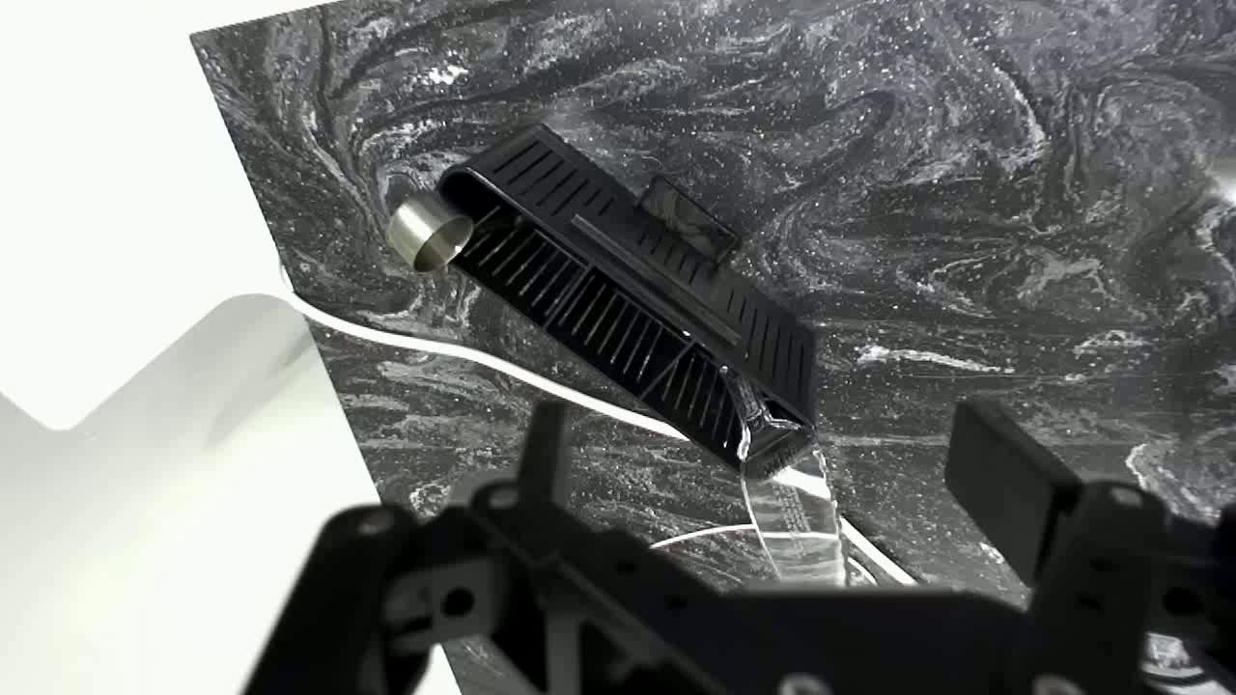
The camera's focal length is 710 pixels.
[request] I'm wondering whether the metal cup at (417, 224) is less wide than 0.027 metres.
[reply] nope
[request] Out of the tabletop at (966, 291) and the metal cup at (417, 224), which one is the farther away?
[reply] the tabletop
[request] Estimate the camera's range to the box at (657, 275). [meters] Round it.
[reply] around 0.42 metres
